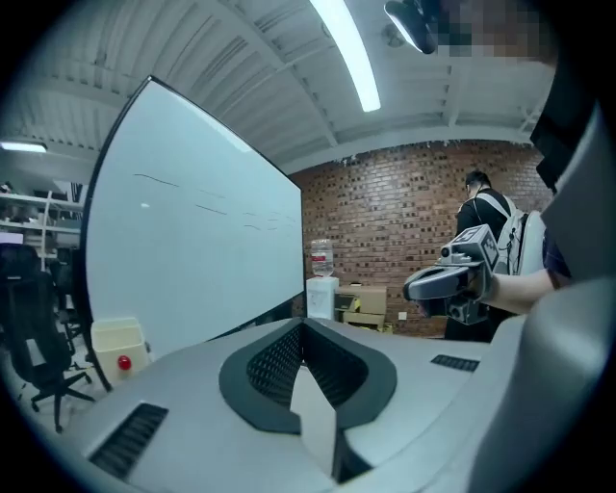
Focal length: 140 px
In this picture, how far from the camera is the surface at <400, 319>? 4.5 feet
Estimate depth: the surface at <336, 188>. 6.3 feet
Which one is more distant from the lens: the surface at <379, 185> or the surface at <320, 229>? The surface at <320, 229>
